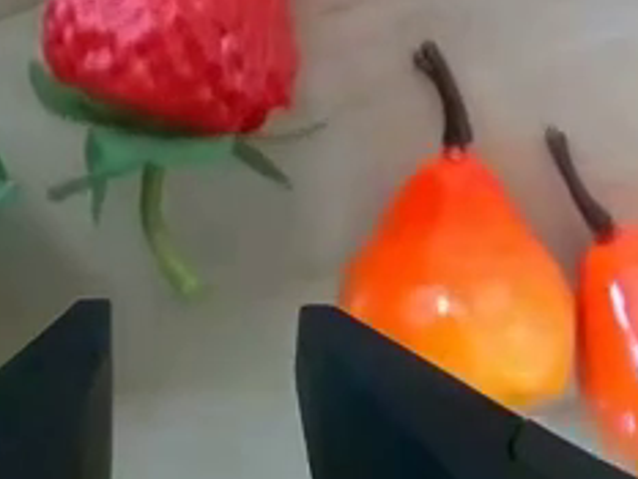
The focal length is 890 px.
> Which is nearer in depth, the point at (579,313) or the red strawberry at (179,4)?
the red strawberry at (179,4)
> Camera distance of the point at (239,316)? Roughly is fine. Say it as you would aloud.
sixteen centimetres
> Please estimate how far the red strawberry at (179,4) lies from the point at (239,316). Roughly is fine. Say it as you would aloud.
seven centimetres
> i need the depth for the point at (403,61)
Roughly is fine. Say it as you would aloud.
thirteen centimetres
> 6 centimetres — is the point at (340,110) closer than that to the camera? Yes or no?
no
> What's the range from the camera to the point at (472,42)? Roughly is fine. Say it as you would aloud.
thirteen centimetres
